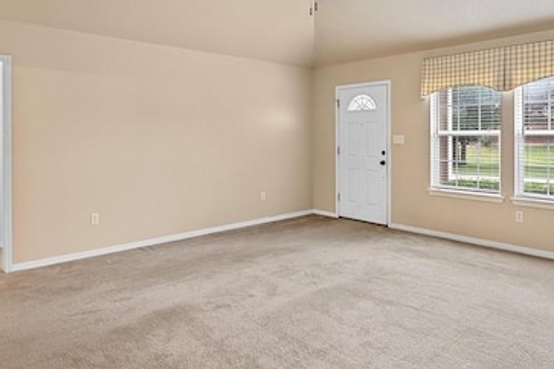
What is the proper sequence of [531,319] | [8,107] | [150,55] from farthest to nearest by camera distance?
1. [150,55]
2. [8,107]
3. [531,319]

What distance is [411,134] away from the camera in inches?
226

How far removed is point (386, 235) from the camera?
18.5 feet

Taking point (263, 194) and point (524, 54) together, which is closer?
point (524, 54)

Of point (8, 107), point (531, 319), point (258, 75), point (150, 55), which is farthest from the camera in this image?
point (258, 75)

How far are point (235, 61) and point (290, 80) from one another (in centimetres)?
107

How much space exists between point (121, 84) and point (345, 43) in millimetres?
2942

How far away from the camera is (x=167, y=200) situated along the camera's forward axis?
5.44m

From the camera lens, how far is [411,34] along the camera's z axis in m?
5.12

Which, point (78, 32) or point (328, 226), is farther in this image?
point (328, 226)

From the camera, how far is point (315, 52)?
6.32 metres

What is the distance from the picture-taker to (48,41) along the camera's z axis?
14.4 ft

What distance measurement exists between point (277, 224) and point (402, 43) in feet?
9.85

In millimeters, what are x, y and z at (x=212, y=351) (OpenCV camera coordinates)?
(-378, 995, 2823)

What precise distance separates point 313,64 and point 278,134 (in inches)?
50.2

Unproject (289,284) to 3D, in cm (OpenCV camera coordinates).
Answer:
(12, 85, 394)

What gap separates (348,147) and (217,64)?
7.51 ft

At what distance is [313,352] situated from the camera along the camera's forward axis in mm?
2772

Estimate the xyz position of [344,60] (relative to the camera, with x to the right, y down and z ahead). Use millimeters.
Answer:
(1007, -1858, 6327)

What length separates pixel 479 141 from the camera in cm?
514

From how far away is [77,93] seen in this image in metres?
4.62

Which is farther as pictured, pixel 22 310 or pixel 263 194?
pixel 263 194

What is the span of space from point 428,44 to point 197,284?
3.89 m
